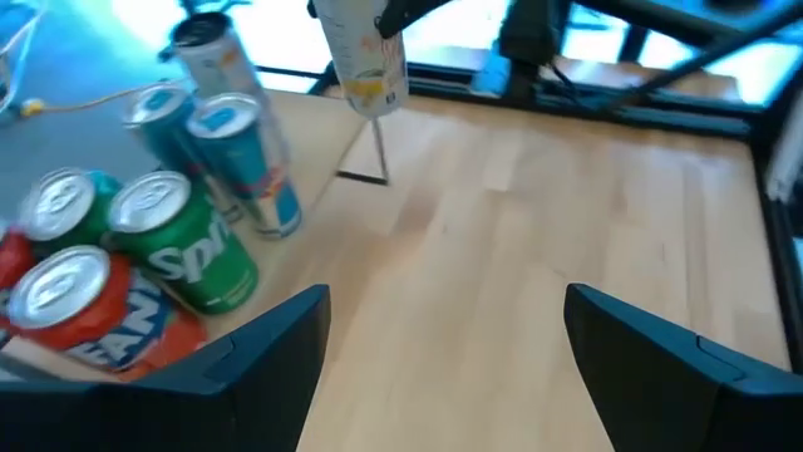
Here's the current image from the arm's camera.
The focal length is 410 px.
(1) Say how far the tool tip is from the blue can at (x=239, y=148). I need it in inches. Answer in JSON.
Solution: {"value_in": 10.0}
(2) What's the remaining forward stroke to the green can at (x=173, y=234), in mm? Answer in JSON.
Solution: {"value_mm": 156}
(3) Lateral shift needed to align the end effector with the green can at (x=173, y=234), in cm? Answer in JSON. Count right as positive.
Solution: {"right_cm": -16.6}
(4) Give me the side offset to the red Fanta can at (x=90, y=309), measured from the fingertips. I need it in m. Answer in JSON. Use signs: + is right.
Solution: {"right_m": -0.195}
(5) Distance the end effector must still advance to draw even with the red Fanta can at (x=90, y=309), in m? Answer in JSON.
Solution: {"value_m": 0.108}
